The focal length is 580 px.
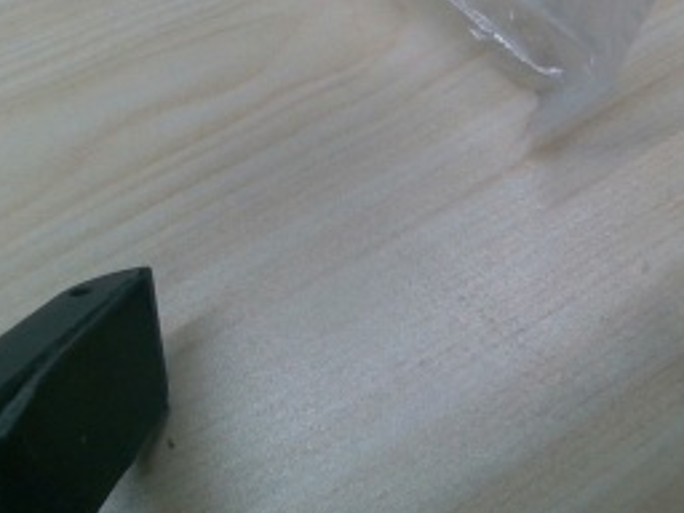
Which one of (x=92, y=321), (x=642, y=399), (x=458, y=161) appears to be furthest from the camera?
(x=458, y=161)

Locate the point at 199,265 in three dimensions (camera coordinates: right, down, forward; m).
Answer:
(-0.027, 0.002, 0.111)

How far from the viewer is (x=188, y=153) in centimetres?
12.3

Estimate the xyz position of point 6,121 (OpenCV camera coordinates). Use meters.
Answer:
(-0.072, -0.029, 0.130)

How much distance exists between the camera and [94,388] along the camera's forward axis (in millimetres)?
70

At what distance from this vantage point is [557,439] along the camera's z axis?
0.303ft

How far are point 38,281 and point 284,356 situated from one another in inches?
1.93

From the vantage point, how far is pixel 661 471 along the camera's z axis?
89 mm

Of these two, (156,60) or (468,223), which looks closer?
(468,223)

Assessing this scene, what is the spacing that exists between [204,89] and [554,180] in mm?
78

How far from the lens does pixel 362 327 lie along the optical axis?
0.103 m

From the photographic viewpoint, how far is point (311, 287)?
0.108 metres

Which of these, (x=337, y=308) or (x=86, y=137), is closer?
(x=337, y=308)

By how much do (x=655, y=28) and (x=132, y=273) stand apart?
128 millimetres

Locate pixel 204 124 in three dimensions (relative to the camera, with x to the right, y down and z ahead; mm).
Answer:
(-29, -28, 126)

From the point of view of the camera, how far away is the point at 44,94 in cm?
13.3

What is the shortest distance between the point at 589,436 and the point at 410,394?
0.030m

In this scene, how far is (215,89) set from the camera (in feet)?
0.428

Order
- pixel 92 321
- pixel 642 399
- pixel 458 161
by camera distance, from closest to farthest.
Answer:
1. pixel 92 321
2. pixel 642 399
3. pixel 458 161

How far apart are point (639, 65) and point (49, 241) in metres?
0.131

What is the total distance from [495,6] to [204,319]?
97 mm

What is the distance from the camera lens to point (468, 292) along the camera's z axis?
10.5cm

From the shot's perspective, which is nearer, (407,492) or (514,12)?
(407,492)
